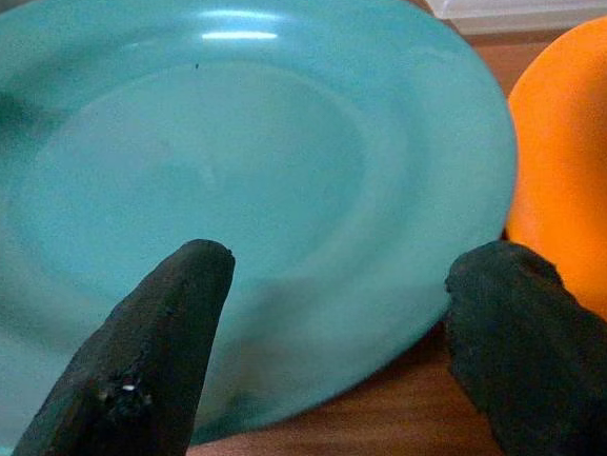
Estimate depth: the surface at column 88, row 6. In mm, please. Format: JSON -> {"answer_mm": 204}
How far is the surface at column 162, row 325 from me, looking through this camera in mm? Format: JSON -> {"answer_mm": 69}
I'd like to know the distance between the surface at column 162, row 325 and the surface at column 565, row 251. In mm, please. Format: JSON -> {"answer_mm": 122}
